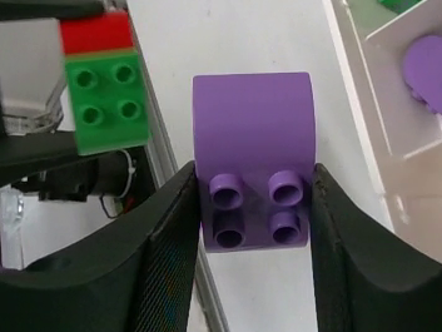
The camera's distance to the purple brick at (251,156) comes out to 5.1 inches.
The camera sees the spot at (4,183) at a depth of 9.7 inches.
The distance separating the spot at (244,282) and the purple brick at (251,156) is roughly 15.3 inches.
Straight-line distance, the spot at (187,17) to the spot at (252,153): 21.2 inches.
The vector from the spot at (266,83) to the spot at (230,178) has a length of 1.1 inches.
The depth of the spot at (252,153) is 5.1 inches.
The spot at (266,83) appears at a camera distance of 5.2 inches.
